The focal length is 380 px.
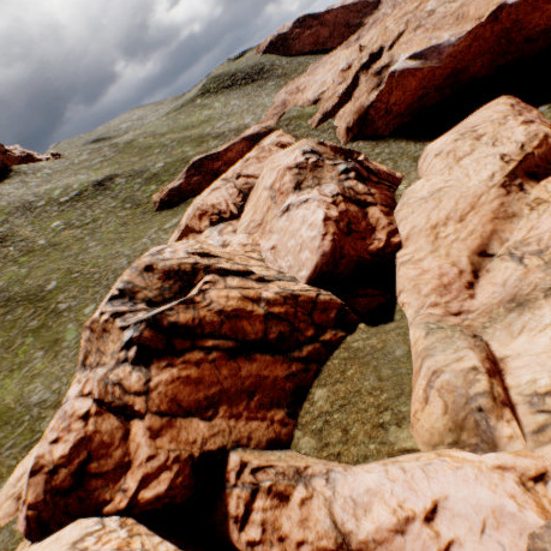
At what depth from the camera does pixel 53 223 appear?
47645 millimetres

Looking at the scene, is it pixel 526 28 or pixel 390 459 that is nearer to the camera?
pixel 390 459

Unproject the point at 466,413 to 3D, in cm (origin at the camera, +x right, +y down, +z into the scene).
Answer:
(700, 505, 1357)

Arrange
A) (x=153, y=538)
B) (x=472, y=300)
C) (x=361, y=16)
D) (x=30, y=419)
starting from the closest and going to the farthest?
(x=153, y=538) < (x=472, y=300) < (x=30, y=419) < (x=361, y=16)

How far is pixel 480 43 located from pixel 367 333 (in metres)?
33.2

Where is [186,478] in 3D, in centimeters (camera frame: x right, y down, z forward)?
(-349, 808, 1556)

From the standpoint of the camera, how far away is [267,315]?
66.8ft

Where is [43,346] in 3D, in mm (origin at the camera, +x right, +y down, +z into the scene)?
(-17200, 5304, 29982)

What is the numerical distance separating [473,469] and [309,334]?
10057 mm

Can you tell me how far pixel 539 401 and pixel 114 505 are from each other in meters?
16.8

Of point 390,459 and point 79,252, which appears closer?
point 390,459

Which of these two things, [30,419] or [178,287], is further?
[30,419]

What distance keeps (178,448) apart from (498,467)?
12.0 meters

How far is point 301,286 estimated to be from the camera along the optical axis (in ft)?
75.2

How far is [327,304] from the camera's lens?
70.8 feet

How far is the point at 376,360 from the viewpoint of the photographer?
1899 centimetres

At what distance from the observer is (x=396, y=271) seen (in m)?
22.9

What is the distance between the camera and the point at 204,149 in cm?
5253

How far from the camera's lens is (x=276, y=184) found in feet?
95.9

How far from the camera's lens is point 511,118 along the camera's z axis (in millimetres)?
26641

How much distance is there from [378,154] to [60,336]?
31.5 meters

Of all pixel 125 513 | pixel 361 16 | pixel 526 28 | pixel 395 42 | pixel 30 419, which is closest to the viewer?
pixel 125 513

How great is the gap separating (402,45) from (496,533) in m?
42.5
